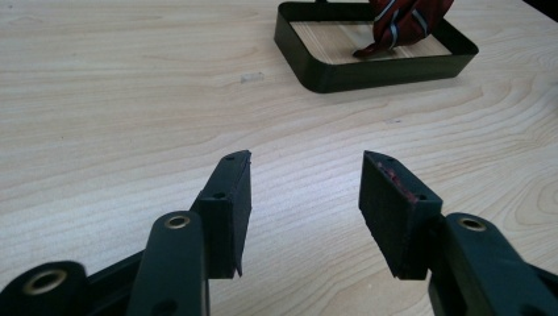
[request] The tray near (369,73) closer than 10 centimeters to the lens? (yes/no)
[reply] No.
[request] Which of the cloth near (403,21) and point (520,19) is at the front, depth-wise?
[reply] It's the cloth near (403,21).
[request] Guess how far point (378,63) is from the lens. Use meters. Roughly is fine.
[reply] I'd estimate 0.24 meters.
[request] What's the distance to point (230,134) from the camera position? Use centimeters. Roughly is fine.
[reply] It's 20 centimeters away.
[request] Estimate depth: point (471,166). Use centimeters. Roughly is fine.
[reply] That's 23 centimeters.
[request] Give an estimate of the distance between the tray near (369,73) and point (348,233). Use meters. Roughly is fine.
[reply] The distance is about 0.14 meters.
